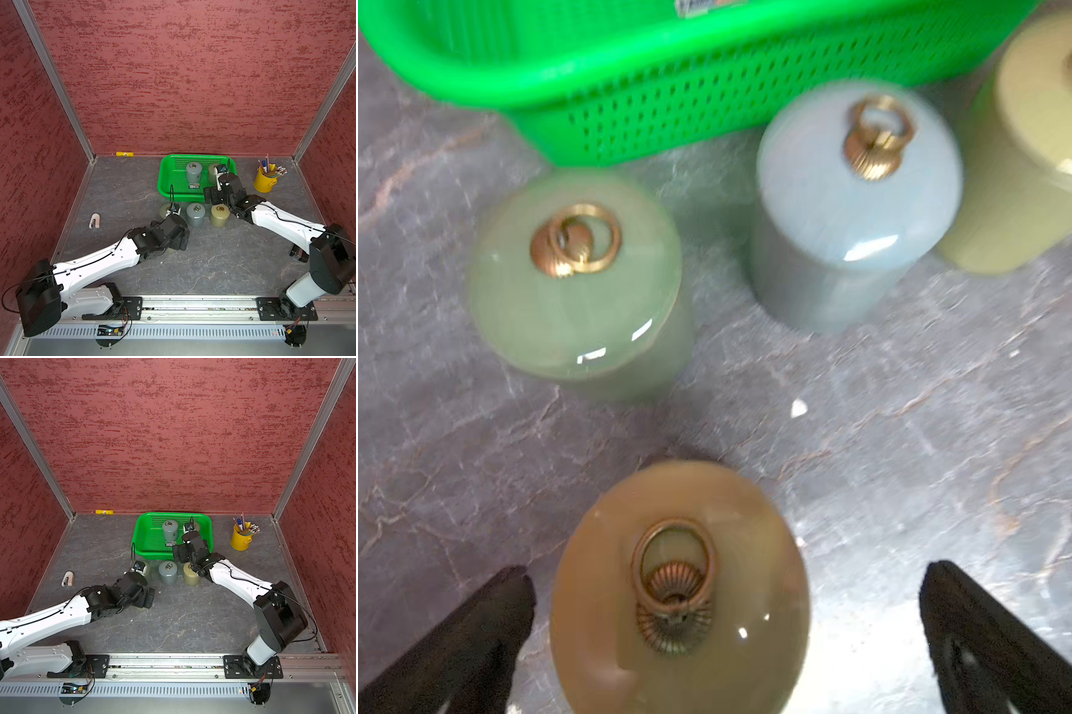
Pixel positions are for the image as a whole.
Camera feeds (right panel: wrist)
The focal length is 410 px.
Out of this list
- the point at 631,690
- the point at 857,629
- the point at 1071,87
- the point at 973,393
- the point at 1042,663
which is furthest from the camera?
the point at 973,393

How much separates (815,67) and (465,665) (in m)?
0.255

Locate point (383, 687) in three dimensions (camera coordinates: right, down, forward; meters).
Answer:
(-0.050, 0.047, 0.064)

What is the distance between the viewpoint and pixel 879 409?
22.0cm

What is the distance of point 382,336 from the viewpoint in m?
0.238

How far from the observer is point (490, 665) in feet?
0.276

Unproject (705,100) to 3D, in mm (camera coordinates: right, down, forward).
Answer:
(-5, -125, 211)

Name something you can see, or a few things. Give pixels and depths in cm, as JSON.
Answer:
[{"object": "olive-brown canister", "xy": [677, 595], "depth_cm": 11.2}]

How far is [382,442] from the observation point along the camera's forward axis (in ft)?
0.736

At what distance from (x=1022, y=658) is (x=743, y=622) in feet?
0.226

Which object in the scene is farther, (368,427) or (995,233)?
(368,427)

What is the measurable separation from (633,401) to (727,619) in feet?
0.398

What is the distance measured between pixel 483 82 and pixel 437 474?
0.178m

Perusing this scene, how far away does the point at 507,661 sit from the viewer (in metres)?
0.087

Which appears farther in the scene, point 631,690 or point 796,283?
point 796,283

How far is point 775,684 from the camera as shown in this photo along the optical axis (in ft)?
0.373

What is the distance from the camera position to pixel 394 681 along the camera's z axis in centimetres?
6.5

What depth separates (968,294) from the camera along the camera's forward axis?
23.3 centimetres
